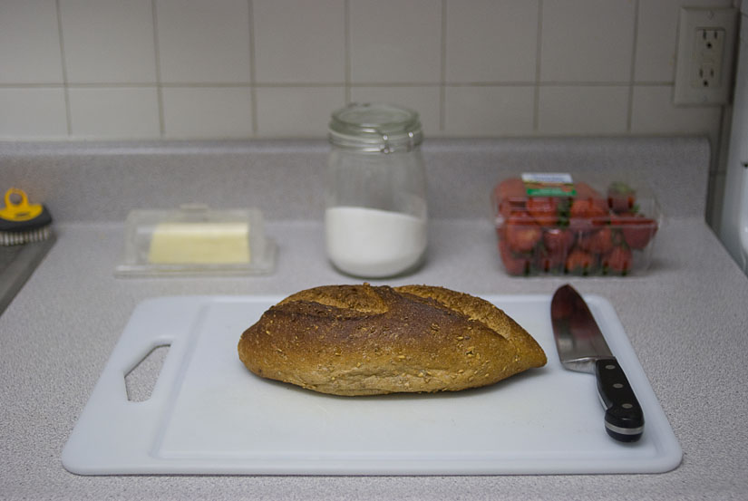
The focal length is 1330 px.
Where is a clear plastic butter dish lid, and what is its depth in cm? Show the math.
Position in the image: (196, 244)
Edges: (125, 244), (274, 242)
Size in pixels = sqrt((274 - 125)^2 + (244 - 242)^2) = 149 px
Actual size: about 16.0 cm
Depth = focal length * actual size / size in pixels = 1330 * 16.0 / 149 = 142.8 cm
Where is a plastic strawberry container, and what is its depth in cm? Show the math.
Position in the image: (573, 226)
Edges: (495, 220), (656, 231)
Size in pixels = sqrt((656 - 495)^2 + (231 - 220)^2) = 161 px
Actual size: about 17.0 cm
Depth = focal length * actual size / size in pixels = 1330 * 17.0 / 161 = 140.4 cm
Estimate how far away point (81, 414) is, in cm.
115.8
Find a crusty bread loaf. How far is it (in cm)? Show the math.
Position in the image: (385, 341)
Edges: (241, 338), (540, 349)
Size in pixels = sqrt((540 - 241)^2 + (349 - 338)^2) = 299 px
Actual size: about 26.5 cm
Depth = focal length * actual size / size in pixels = 1330 * 26.5 / 299 = 117.9 cm
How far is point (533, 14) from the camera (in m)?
1.49
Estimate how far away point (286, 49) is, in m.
1.51
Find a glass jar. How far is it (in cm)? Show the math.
Position in the image: (375, 190)
Edges: (375, 105), (375, 275)
Size in pixels = 275 - 105 = 170 px
Actual size: about 17.9 cm
Depth = focal length * actual size / size in pixels = 1330 * 17.9 / 170 = 140.0 cm
